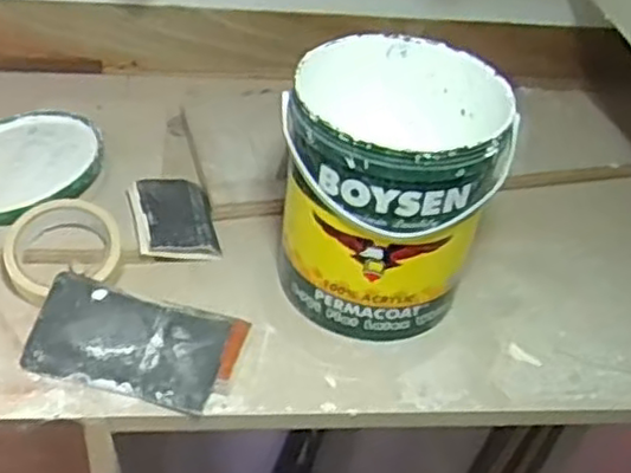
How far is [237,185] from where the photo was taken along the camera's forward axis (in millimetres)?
785

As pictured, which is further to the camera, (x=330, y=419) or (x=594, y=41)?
(x=594, y=41)

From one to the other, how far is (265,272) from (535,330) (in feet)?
0.80

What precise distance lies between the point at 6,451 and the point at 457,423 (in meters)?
0.35

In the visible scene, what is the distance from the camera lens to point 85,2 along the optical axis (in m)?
0.88

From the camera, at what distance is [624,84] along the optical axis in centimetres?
86.4

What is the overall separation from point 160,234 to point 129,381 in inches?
6.06

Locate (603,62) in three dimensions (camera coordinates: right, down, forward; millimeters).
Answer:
(309, -188, 877)

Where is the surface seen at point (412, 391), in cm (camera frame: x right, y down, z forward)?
(7.8, 12.5, 64.7)

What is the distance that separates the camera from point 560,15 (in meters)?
0.90

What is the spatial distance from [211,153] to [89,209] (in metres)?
0.18

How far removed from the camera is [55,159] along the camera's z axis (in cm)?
75.1

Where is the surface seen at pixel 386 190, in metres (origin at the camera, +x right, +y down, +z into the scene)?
(0.050, -0.033, 0.575)

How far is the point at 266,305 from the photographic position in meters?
0.70

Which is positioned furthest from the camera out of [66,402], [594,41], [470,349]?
[594,41]

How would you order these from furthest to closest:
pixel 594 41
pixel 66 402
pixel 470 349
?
pixel 594 41
pixel 470 349
pixel 66 402

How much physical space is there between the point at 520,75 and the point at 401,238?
0.46 m

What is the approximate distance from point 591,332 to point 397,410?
0.20 metres

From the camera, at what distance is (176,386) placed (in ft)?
1.99

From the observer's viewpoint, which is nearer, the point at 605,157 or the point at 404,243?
the point at 404,243

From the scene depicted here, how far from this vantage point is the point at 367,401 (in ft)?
2.08

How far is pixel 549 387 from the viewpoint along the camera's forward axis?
2.190 feet

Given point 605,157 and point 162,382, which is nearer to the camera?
point 162,382
